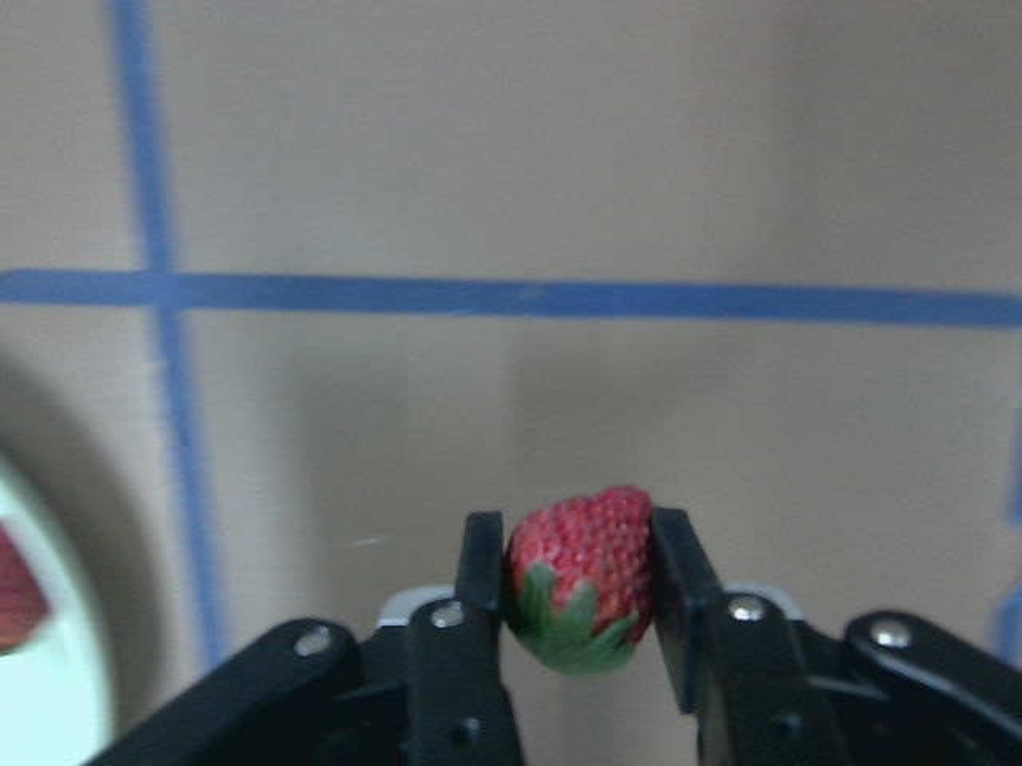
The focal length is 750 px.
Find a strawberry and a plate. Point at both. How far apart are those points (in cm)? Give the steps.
Strawberry: pixel (580, 599), depth ≈ 13.6 cm
Plate: pixel (58, 677), depth ≈ 21.7 cm
Offset in the image plane ≈ 15.3 cm
Depth offset = 21.7 - 13.6 = 8.1 cm
Distance = √(offset in the image plane² + depth offset²) = √(15.3² + 8.1²) = 17.3 cm
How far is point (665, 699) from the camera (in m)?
0.23
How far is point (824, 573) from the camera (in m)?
0.22
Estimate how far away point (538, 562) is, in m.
0.14
